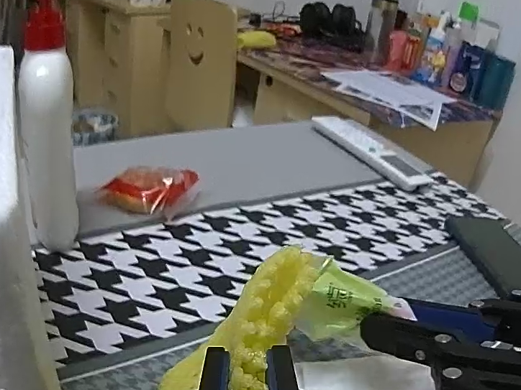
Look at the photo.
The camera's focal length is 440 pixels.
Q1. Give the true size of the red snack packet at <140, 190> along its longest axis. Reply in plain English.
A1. The length of the red snack packet at <140, 190> is about 7.8 centimeters.

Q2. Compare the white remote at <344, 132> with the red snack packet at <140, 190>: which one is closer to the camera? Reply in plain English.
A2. Between the white remote at <344, 132> and the red snack packet at <140, 190>, the one more in the foreground is the red snack packet.

